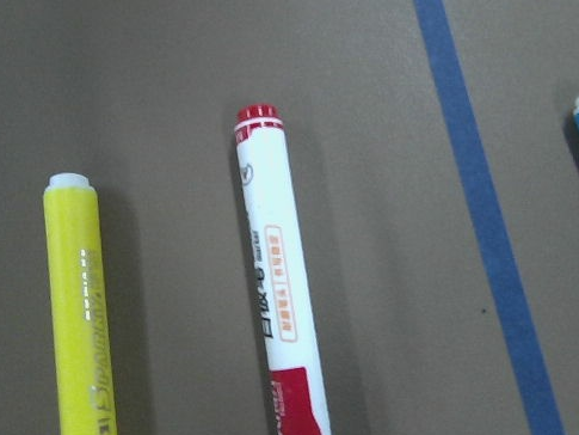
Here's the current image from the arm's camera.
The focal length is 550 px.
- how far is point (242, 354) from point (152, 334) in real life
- 2.9 cm
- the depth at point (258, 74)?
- 18.8 cm
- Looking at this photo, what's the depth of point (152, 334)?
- 17.3 cm
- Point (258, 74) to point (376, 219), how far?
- 6.3 cm
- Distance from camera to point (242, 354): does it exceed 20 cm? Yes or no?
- No
